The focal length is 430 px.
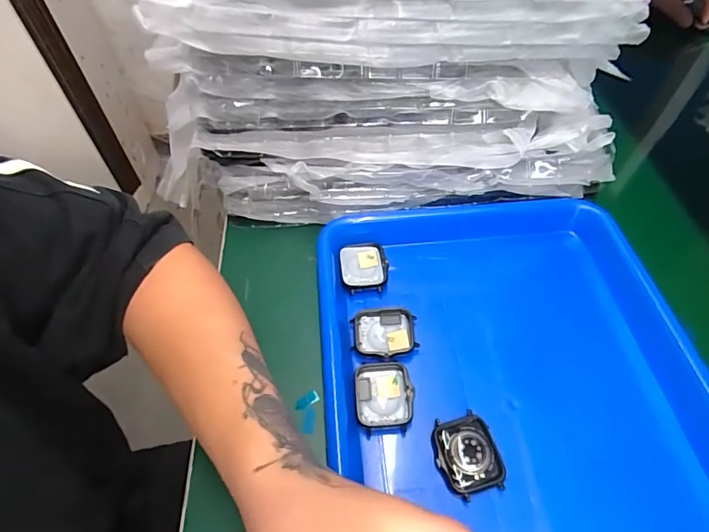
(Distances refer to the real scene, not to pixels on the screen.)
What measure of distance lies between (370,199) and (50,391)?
0.271 meters

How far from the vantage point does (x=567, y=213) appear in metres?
0.368

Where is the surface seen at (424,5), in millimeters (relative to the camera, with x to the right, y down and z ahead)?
(47, -171, 284)

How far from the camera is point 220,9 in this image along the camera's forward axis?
0.965ft

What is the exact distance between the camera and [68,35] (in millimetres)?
1098

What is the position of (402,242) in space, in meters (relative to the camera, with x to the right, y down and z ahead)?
(0.042, -0.020, 0.377)

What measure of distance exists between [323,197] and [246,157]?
70 millimetres

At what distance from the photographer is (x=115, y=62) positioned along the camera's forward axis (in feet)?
4.346

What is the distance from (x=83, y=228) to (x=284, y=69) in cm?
17.5

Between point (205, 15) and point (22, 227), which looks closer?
point (22, 227)

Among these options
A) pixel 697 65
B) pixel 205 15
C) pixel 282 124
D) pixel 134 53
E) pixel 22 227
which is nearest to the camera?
pixel 22 227

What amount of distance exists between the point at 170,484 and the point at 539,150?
428 mm

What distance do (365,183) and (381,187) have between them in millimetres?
14

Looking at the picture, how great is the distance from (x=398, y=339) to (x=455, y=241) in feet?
0.360

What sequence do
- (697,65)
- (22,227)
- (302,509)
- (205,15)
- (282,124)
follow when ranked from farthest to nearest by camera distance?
(697,65) → (282,124) → (205,15) → (22,227) → (302,509)

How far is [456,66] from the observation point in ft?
1.046

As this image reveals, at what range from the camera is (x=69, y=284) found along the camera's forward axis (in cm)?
27.0

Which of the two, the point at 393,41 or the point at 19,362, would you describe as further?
the point at 393,41

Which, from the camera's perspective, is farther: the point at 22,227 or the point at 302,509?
the point at 22,227

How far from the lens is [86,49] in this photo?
1155 millimetres

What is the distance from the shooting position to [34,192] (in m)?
0.269

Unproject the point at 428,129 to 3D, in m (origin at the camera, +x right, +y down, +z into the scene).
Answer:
(0.060, -0.110, 0.348)

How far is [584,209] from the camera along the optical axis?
36.6 cm
